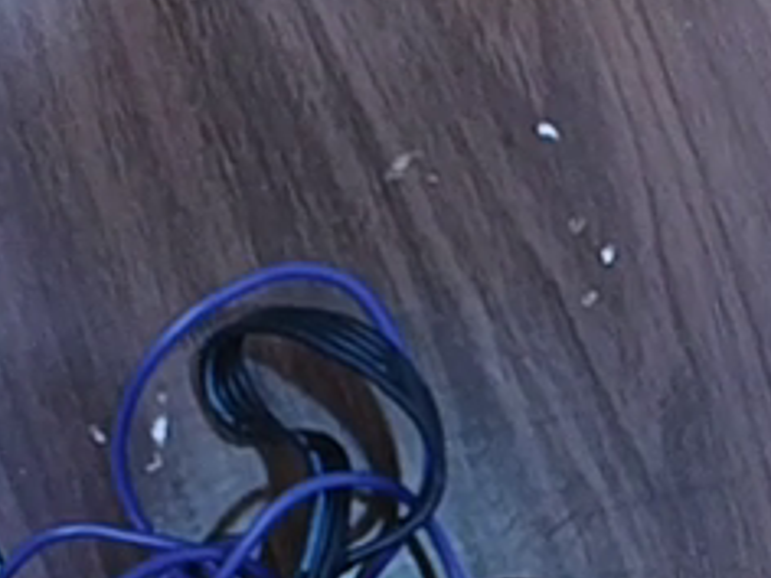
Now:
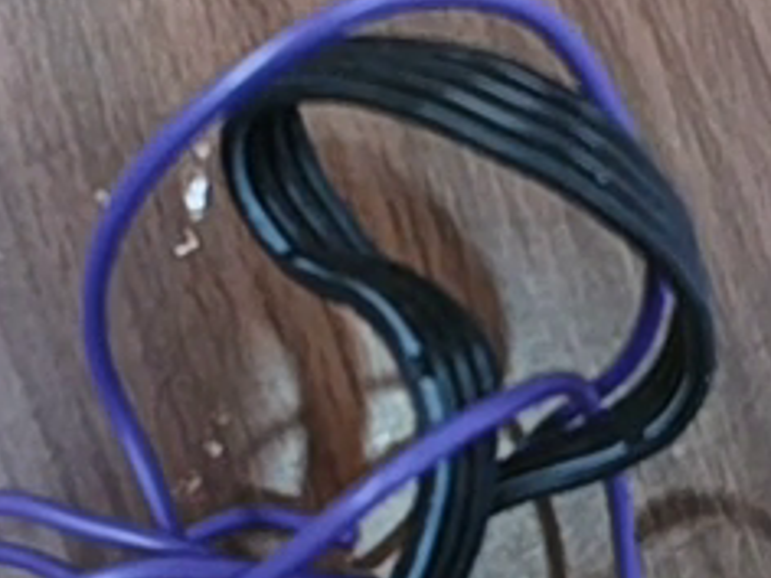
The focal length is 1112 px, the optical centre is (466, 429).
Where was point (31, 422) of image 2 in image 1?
out of view
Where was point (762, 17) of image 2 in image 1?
[564, 276]
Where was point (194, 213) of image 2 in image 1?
[158, 441]
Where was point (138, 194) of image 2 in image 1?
[121, 432]
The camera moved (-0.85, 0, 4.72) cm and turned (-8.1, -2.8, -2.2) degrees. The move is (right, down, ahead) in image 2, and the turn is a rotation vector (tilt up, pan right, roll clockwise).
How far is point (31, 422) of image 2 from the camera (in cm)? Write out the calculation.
In image 1: out of view, so can't triangulate
Depth by eye ≈ 9.9 cm
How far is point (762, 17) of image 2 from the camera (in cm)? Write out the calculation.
In image 1: (564, 276)
Lens distortion: too large to triangulate
Depth by eye ≈ 11.5 cm
